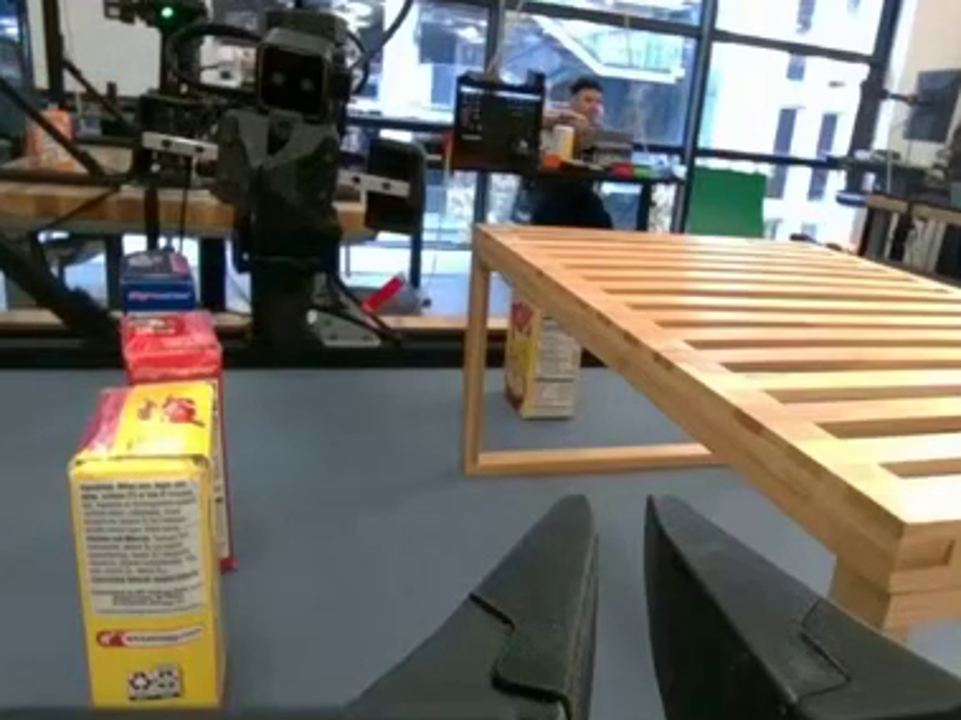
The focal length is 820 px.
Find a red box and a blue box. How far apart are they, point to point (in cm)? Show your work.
Red box: at (171, 340), depth ≈ 37.2 cm
Blue box: at (161, 287), depth ≈ 48.2 cm
Offset in the image plane ≈ 7.0 cm
Depth offset = 48.2 - 37.2 = 11.0 cm
Distance = √(offset in the image plane² + depth offset²) = √(7.0² + 11.0²) = 13.0 cm
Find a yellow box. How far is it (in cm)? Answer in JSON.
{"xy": [143, 465], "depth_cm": 25.8}
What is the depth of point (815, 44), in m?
4.14
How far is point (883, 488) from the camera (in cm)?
19.0
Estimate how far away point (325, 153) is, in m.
0.53
